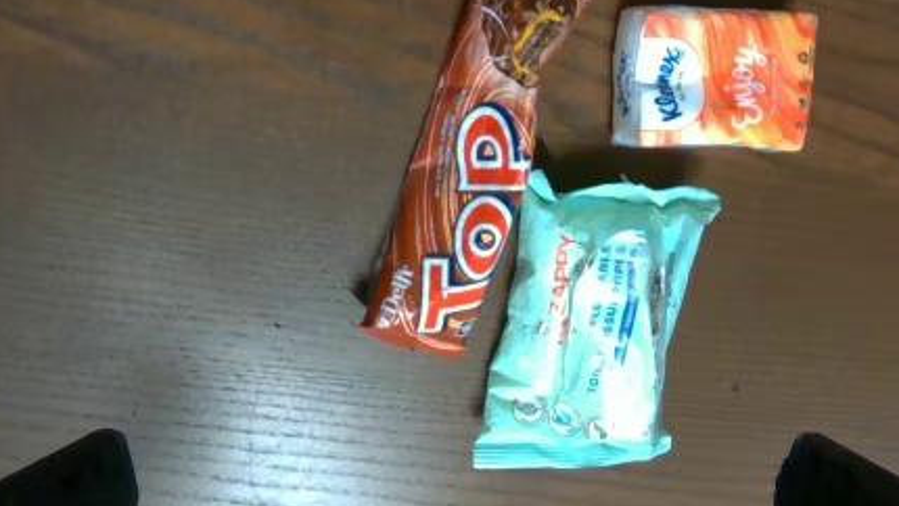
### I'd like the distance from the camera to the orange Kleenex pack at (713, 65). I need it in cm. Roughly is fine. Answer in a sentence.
The orange Kleenex pack at (713, 65) sits about 25 cm away.

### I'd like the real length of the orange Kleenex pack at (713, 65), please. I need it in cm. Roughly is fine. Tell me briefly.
Best guess, 7 cm.

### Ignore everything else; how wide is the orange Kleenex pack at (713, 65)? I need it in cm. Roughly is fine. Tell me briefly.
Best guess: 5 cm.

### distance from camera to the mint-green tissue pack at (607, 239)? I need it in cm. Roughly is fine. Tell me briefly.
Roughly 25 cm.

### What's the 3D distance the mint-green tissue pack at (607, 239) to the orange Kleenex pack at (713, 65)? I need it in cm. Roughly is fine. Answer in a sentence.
My estimate is 7 cm.

